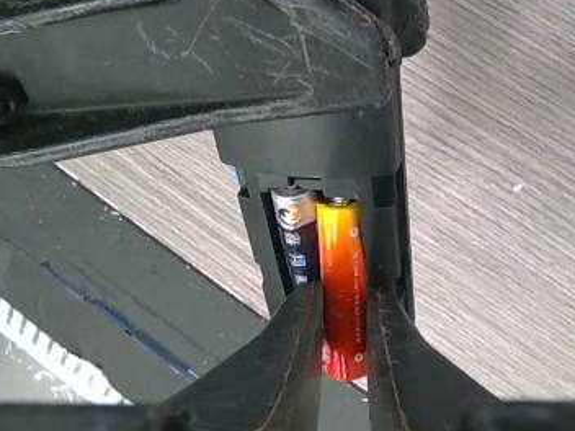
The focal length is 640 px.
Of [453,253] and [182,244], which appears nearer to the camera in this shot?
[453,253]

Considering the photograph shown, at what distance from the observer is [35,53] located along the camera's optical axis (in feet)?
0.389

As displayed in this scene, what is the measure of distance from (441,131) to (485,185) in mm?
28

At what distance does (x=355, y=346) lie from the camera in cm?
14.5

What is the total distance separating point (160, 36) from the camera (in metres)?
0.108

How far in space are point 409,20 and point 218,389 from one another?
71 millimetres

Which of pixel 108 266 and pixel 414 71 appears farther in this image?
pixel 108 266

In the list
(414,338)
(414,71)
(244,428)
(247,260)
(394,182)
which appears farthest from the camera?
(247,260)

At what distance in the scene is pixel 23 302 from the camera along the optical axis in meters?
0.396

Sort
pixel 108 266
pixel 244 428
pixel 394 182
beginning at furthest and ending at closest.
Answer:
pixel 108 266
pixel 394 182
pixel 244 428

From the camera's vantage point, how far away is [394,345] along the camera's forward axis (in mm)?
103

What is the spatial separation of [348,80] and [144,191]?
24.4 centimetres

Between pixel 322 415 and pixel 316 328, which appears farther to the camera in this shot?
pixel 322 415

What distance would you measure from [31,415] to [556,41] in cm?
23.3

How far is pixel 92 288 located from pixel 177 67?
11.01 inches

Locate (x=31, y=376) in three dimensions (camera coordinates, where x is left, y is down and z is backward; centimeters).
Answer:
(15.8, 10.1, -41.5)

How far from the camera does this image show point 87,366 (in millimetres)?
389

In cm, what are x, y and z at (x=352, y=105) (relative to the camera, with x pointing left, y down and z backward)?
(-1.1, -1.8, -10.4)

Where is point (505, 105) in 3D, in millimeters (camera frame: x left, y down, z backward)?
(-84, -43, -241)

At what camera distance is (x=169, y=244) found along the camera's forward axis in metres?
0.335

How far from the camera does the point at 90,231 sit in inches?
14.01

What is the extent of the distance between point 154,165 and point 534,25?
0.189m

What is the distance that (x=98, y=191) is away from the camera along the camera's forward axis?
34.5 cm
